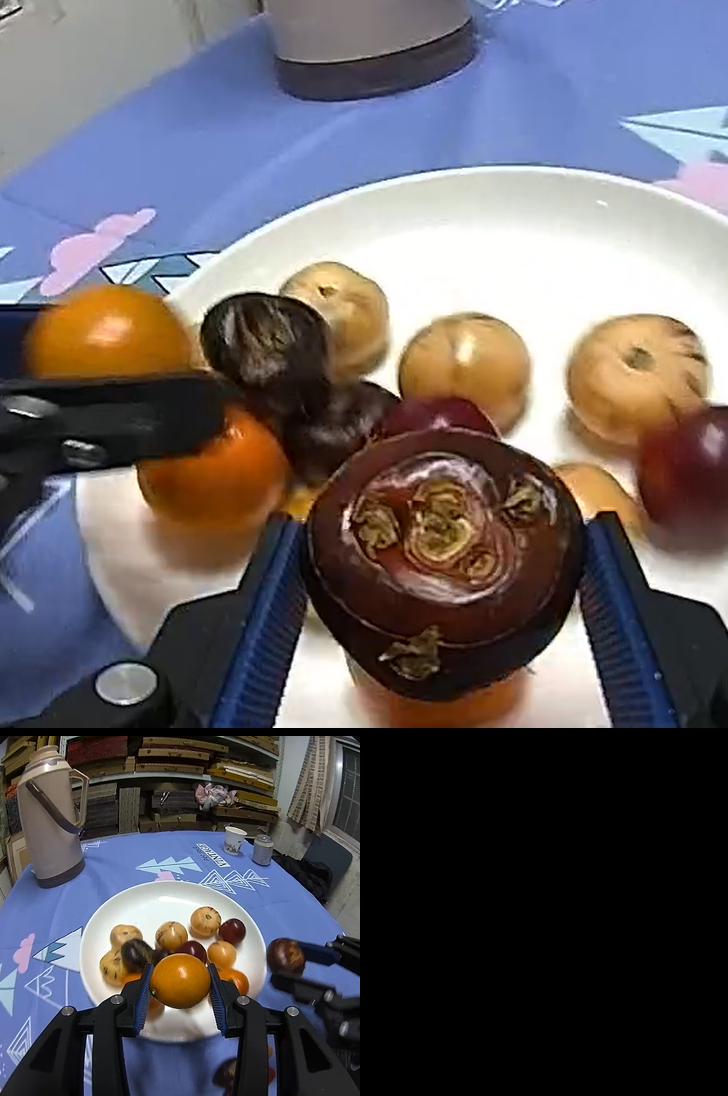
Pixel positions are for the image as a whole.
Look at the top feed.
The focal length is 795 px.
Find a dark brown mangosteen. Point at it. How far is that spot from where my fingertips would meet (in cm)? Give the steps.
Where the fingertips would meet: at (446, 557), depth ≈ 12.9 cm
Dark brown mangosteen: at (440, 587), depth ≈ 10.4 cm
Ahead = object depth - fingertip depth = 10.4 - 12.9 = -2.5 cm
Right of the fingertips ≈ -0.1 cm
Down from the fingertips ≈ -0.3 cm
Total distance = sqrt(ahead^2 + right^2 + down^2) = sqrt((-2.5)^2 + (-0.1)^2 + (-0.3)^2) = 2.5 cm
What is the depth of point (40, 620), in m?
0.238
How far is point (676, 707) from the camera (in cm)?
7.2
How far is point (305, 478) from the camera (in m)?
0.248
